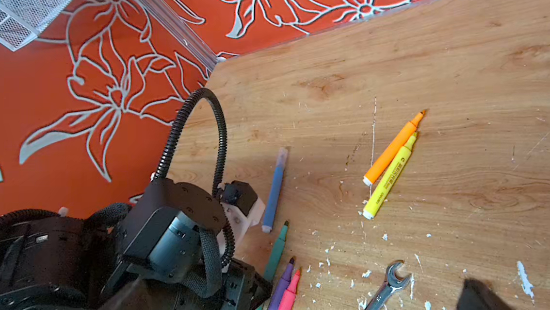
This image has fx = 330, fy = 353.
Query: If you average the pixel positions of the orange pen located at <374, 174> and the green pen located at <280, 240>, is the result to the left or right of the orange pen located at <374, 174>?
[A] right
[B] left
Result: B
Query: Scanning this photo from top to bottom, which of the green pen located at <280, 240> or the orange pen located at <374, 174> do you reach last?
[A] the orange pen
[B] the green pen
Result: B
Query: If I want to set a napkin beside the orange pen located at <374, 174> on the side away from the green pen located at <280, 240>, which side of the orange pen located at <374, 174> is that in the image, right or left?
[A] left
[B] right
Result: B
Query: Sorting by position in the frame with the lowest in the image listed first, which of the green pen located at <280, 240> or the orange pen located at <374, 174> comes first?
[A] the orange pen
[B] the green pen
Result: B
